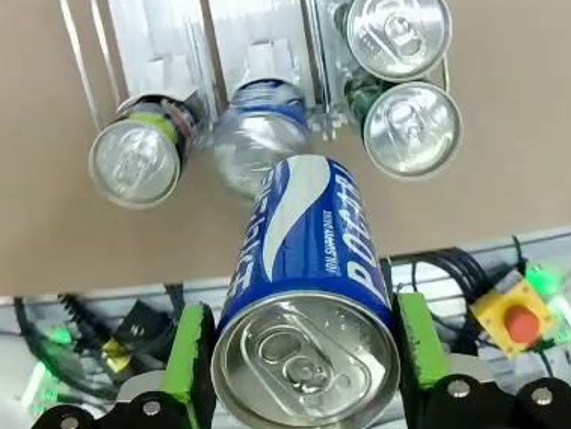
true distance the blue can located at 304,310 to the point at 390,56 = 16.2 cm
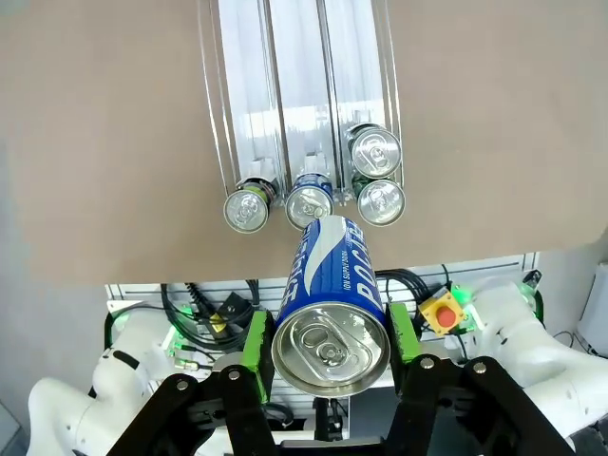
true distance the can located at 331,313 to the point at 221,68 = 42.7 cm
